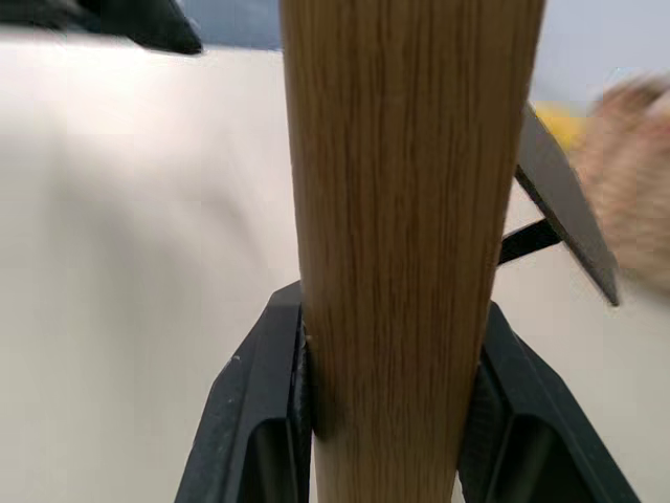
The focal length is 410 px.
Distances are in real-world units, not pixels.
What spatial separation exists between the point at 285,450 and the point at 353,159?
0.135 feet

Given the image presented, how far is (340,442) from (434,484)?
2.0 cm

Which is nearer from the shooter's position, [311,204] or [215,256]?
[311,204]

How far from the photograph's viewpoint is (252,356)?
0.216 feet

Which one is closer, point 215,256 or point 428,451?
point 428,451

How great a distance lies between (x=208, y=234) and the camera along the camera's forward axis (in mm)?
250

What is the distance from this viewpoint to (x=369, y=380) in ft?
0.21

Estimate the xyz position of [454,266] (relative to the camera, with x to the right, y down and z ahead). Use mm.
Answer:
(17, 2, 57)

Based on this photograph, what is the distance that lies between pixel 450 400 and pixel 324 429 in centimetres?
2.3

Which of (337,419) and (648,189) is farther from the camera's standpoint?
(648,189)

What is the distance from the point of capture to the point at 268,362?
2.52 inches

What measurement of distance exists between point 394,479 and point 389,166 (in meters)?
0.06

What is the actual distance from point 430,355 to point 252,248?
7.72 inches

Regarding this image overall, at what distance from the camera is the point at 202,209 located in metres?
0.27

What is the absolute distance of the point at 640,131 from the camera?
24.5 cm

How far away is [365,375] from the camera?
2.50 inches

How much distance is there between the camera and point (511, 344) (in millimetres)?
69

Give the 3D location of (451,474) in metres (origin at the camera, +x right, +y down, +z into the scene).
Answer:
(0.022, 0.041, 0.075)

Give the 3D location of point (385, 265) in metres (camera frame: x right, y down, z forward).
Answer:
(0.008, 0.002, 0.056)

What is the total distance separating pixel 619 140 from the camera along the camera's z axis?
0.836 ft

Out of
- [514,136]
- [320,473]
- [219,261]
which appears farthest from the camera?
[219,261]

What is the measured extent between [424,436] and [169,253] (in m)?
0.20

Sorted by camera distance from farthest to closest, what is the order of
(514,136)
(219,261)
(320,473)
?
(219,261)
(320,473)
(514,136)
